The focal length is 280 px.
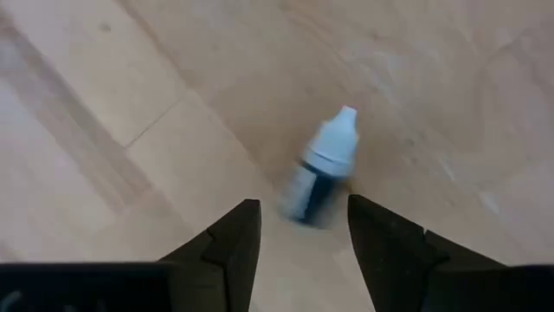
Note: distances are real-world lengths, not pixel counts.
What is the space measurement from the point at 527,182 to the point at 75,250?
205mm

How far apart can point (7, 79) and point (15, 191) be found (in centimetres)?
5.4

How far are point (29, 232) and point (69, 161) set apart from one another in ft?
0.16

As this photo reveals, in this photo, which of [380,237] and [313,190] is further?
[313,190]

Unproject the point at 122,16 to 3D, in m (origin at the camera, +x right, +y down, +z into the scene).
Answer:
(-0.062, -0.057, 0.111)

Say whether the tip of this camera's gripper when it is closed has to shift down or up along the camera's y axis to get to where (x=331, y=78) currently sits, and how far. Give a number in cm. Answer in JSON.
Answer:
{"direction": "up", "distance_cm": 4.9}

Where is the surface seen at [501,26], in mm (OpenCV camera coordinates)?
(76, -45, 95)

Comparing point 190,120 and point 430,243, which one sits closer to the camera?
point 430,243

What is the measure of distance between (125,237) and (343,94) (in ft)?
0.40

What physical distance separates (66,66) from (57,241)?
88mm

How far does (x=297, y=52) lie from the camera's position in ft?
0.35

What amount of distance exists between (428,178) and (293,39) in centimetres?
7.6

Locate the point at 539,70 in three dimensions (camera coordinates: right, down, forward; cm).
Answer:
(9.1, -3.1, 9.7)

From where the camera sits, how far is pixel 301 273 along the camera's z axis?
5.01 inches

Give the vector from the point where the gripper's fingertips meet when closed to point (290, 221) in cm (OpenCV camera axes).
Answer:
(-0.5, 0.9, 1.3)

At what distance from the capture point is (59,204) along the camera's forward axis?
0.14 m

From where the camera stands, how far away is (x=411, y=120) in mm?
106

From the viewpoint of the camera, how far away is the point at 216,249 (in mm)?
64

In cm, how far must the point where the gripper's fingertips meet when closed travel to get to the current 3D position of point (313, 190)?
1.0

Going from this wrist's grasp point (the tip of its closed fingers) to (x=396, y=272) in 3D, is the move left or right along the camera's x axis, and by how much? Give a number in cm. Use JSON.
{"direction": "right", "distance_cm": 2.0}

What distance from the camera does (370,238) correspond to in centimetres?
8.6

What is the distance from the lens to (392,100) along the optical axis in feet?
0.34

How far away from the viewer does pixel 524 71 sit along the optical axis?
97mm

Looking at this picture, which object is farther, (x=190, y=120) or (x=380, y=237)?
(x=190, y=120)

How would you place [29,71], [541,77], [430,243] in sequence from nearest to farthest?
[430,243]
[541,77]
[29,71]

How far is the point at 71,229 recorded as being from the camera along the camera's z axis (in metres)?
0.14

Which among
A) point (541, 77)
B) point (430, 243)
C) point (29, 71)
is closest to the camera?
point (430, 243)
